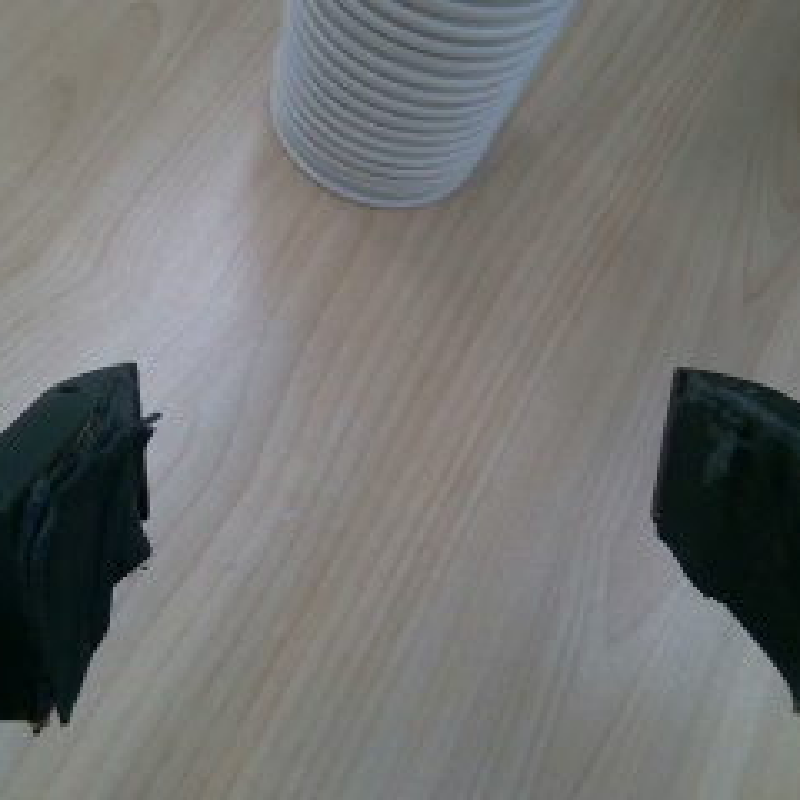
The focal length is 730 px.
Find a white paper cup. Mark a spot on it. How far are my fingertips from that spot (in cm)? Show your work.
Where the fingertips would meet: at (394, 413), depth ≈ 11.2 cm
White paper cup: at (401, 75), depth ≈ 17.7 cm
Forward = object depth − fingertip depth = 17.7 − 11.2 = 6.5 cm
Right of the fingertips ≈ 0.8 cm
Down from the fingertips ≈ -8.2 cm
Total distance = √(forward² + right² + down²) = √(6.5² + 0.8² + (-8.2)²) = 10.5 cm
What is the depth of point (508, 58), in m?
0.18
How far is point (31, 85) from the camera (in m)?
0.22
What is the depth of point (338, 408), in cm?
20.5
